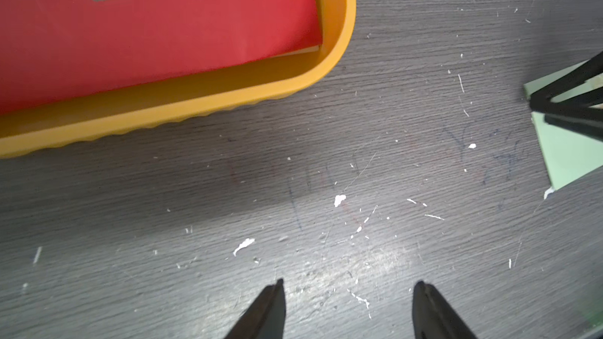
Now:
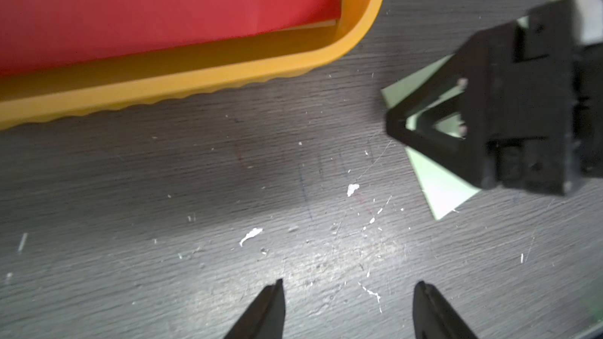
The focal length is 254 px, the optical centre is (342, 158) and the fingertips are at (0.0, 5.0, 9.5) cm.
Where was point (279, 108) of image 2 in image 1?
[269, 127]
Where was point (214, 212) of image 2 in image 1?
[210, 224]
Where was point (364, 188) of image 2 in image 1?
[350, 198]
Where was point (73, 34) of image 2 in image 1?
[84, 71]
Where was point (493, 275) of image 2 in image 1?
[481, 281]
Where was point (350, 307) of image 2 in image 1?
[340, 313]
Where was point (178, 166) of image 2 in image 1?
[176, 183]
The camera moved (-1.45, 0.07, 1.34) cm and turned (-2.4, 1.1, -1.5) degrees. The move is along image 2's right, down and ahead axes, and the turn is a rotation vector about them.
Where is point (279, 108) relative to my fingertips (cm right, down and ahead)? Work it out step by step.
In image 1: (269, 127)
Lens distortion: small
With the camera's turn undone = (269, 127) rotated by (2.4, -1.1, 1.5) degrees = (264, 114)
Shift in x = 264 - 279 = -15 px
Pixels from centre = 264 - 342 = -78 px
Depth = (focal length * move right - pixels from centre * move ahead) / shift = (254 * (-1.45) - (-78) * 1.34) / (-15) = (-368.3 - (-104.52)) / (-15) = -263.78 / (-15) = 17.6 cm
Right of the camera ~ -4.3 cm
Down from the camera ~ -3.2 cm
Offset = (right, down, depth) - fingertips = (-4.3, -3.2, 17.6) - (0.0, 5.0, 9.5) = (-4.3, -8.2, 8.1) cm
Is that point where the fingertips would close? no
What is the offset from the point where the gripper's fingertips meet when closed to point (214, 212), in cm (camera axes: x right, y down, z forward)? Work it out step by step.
In image 1: (210, 224)
Lens distortion: small, but non-square pixels can throw off triangulation
Depth by eye ~ 16.0 cm
Right of the camera ~ -8.1 cm
Down from the camera ~ 3.2 cm
Offset = (right, down, depth) - fingertips = (-8.1, 3.2, 16.0) - (0.0, 5.0, 9.5) = (-8.1, -1.8, 6.5) cm
Is that point where the fingertips would close? no
